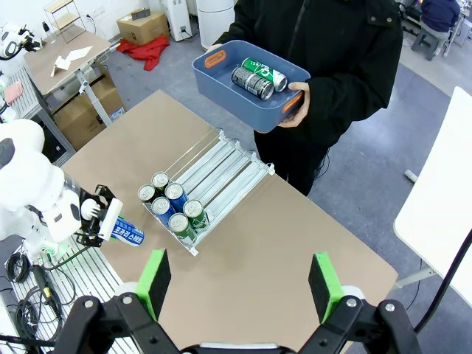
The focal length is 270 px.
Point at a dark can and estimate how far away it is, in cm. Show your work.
Position in the image: (248, 80)
Opposite edges: (247, 91), (257, 74)
Apparent size = √((257 − 247)² + (91 − 74)²) = 20 px
True size ≈ 5.2 cm
Distance = focal length × true size / apparent size = 270 × 5.2 / 20 = 70.2 cm
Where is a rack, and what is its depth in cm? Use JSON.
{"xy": [217, 172], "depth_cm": 88.5}
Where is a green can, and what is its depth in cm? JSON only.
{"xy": [251, 64], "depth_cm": 67.7}
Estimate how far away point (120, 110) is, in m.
2.084
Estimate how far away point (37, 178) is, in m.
0.342
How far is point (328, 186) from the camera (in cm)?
183.7
